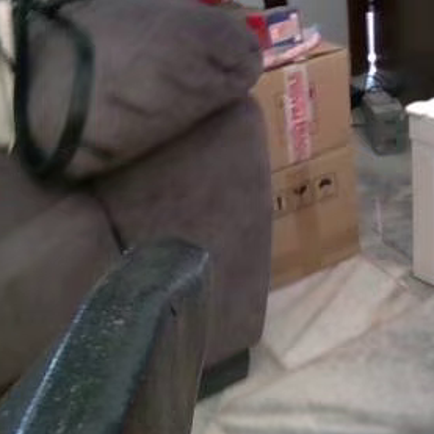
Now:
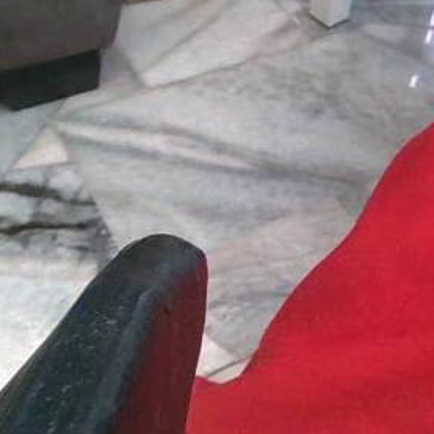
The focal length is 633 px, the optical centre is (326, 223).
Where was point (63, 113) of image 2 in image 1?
[222, 406]
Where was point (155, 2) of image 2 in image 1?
[281, 290]
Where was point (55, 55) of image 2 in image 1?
[215, 359]
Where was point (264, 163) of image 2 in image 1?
[406, 427]
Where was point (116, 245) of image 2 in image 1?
out of view
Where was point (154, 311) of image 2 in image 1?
on the gripper
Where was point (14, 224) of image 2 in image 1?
out of view
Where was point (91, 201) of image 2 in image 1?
out of view
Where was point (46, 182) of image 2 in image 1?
out of view
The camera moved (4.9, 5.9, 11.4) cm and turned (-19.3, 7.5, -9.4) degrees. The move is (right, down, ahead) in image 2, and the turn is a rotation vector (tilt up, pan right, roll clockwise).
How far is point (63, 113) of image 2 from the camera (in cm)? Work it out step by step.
Same point in image 1: (222, 406)
Lens distortion: small
Without the rotation = (222, 406) rotated by (19.3, -7.5, 9.4) degrees = (128, 165)
Disparity in x = 128 − 63 = 65 px
Pixels from centre = 128 − 326 = -198 px
Depth = (focal length × move right − pixels from centre × move ahead) / disparity = (633 × 4.9 − (-198) × 11.4) / 65 = (3101.7 − (-2257.2)) / 65 = 5358.9 / 65 = 82.4 cm
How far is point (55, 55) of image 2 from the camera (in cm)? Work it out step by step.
Same point in image 1: (215, 359)
Lens distortion: small
Without the rotation = (215, 359) rotated by (19.3, -7.5, 9.4) degrees = (125, 117)
Disparity in x = 125 − 55 = 70 px
Pixels from centre = 125 − 326 = -201 px
Depth = (focal length × move right − pixels from centre × move ahead) / disparity = (633 × 4.9 − (-201) × 11.4) / 70 = (3101.7 − (-2291.4)) / 70 = 5393.1 / 70 = 77.0 cm
